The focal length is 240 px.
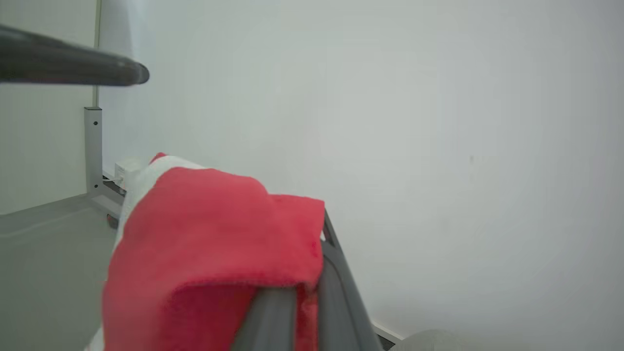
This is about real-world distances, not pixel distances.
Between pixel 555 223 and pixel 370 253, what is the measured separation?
40.7 centimetres

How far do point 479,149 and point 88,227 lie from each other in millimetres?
1166

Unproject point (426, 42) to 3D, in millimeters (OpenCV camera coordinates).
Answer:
(241, -314, 478)

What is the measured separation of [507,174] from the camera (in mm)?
486

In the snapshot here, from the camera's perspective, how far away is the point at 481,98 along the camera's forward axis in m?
0.469

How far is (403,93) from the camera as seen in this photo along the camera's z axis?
0.520m

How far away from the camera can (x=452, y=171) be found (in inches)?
20.61

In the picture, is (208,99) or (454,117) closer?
(454,117)

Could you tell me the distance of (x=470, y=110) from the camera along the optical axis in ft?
1.579

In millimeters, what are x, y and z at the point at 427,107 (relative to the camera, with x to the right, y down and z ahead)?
(255, -189, 510)

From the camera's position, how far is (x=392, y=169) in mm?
571

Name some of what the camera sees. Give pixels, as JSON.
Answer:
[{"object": "clothing", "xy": [210, 233]}]

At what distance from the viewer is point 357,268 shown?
676mm

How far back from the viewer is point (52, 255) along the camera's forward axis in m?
0.645

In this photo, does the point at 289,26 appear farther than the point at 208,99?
No

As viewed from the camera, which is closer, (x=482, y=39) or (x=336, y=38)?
(x=482, y=39)

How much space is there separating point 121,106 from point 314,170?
0.788 metres

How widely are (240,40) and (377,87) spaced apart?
38.8 cm
